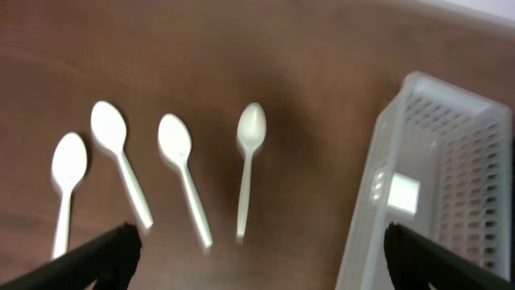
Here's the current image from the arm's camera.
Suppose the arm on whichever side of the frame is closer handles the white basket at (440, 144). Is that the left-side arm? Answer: no
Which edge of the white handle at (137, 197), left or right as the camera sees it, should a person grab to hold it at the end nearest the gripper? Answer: right
